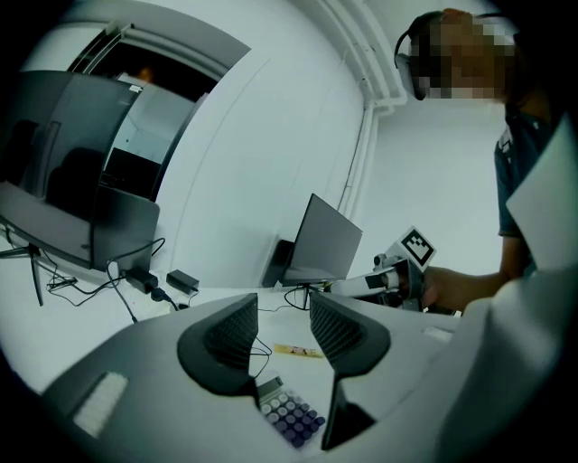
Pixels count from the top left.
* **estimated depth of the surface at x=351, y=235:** 77.3 centimetres
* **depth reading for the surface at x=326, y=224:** 58.5 centimetres
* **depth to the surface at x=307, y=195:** 79.4 centimetres
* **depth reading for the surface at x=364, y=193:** 114.5 centimetres
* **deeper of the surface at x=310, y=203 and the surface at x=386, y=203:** The surface at x=386, y=203
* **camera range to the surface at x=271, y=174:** 60.1 centimetres
